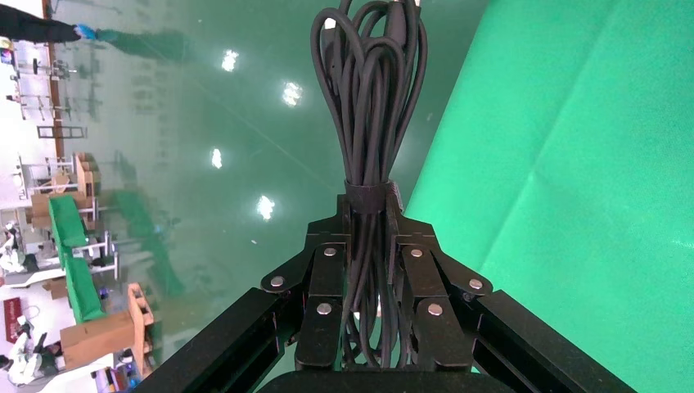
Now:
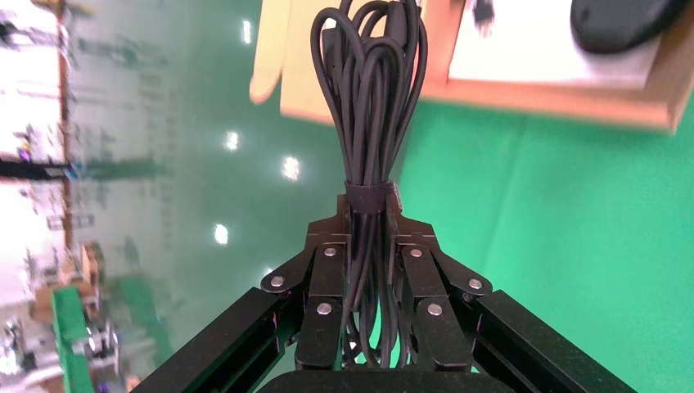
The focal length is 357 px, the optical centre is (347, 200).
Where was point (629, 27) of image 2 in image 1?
out of view
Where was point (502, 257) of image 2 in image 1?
[587, 94]
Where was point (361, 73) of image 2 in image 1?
moved
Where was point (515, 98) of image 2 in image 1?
out of view
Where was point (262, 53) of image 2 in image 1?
out of view
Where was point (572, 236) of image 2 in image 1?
[671, 63]
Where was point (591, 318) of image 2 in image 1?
[672, 142]
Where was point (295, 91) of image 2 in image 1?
out of view
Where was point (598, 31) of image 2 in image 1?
out of view
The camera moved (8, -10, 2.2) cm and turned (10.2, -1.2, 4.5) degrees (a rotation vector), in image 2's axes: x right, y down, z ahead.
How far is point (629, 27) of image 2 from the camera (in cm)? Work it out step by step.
In image 1: out of view, so can't triangulate
Depth by eye ≈ 19.7 cm
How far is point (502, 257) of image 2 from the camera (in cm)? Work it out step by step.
In image 1: (587, 94)
Lens distortion: small
Corrected for the turn = (587, 94) rotated by (-10.2, 1.2, -4.5) degrees = (582, 141)
Parallax in y = 141 − 257 = -116 px
Pixels from centre = 141 − 200 = -59 px
Depth = (focal length × move down − pixels from centre × move ahead) ÷ parallax = (357 × (-10) − (-59) × 2.2) ÷ (-116) = (-3570 − (-129.8)) ÷ (-116) = -3440.2 ÷ (-116) = 29.7 cm
